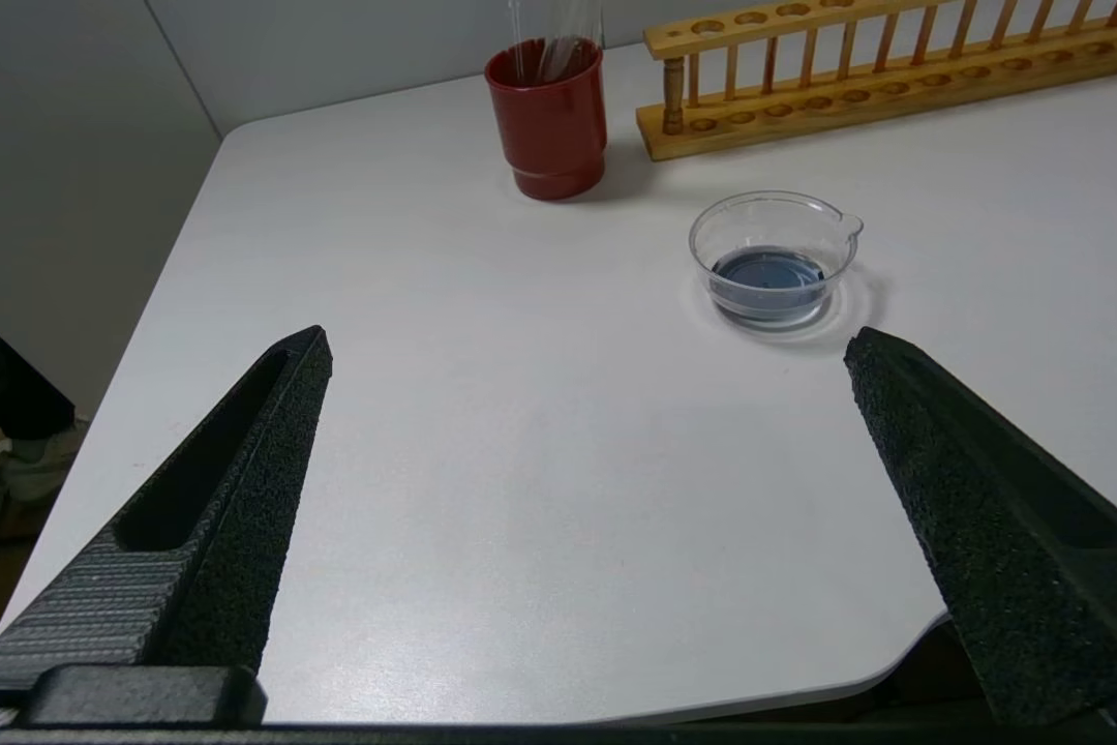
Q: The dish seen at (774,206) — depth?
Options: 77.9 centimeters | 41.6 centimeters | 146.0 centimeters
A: 41.6 centimeters
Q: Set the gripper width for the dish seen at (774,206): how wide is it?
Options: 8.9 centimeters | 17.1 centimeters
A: 8.9 centimeters
